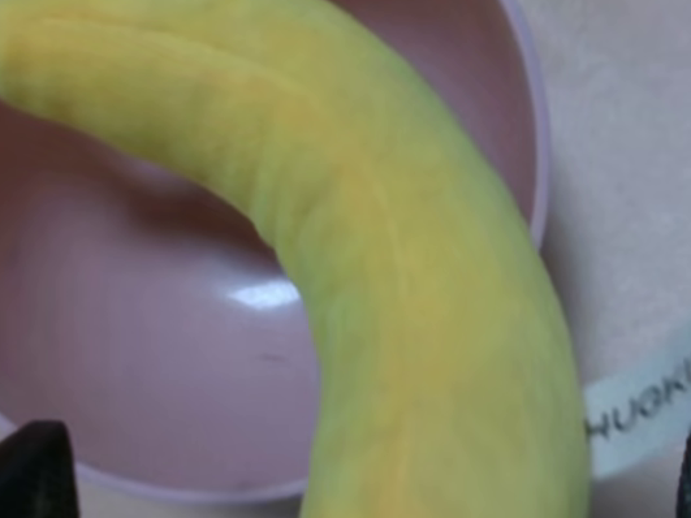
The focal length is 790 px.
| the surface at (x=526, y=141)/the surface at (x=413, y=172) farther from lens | surface at (x=526, y=141) |
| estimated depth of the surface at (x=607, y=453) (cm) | 13.1 |
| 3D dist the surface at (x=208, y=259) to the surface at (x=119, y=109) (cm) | 8.2 |
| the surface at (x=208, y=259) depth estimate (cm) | 24.2 |
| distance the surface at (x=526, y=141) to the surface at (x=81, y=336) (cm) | 12.9 |
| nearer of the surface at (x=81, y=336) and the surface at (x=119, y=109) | surface at (x=119, y=109) |
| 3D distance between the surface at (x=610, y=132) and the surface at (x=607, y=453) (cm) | 13.0 |
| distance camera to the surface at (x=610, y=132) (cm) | 23.5 |
